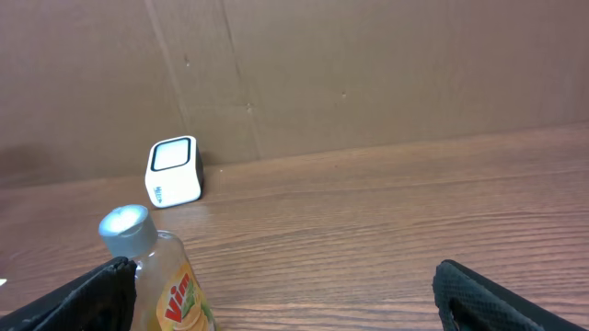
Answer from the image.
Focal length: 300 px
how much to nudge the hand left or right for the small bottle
Left: 8.5 cm.
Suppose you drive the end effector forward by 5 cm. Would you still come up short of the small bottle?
Yes.
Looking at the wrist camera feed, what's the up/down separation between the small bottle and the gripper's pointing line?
Down: 11.0 cm.
